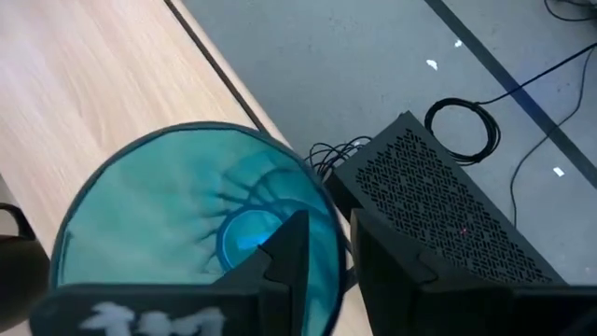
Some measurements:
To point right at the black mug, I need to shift 310mm to the left and 148mm down.
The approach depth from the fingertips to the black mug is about 171mm.
